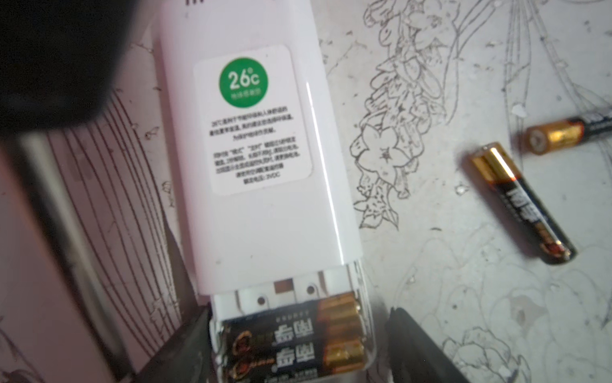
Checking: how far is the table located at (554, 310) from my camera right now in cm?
10.3 cm

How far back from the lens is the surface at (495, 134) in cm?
10.4 cm

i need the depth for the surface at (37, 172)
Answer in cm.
10.1 cm

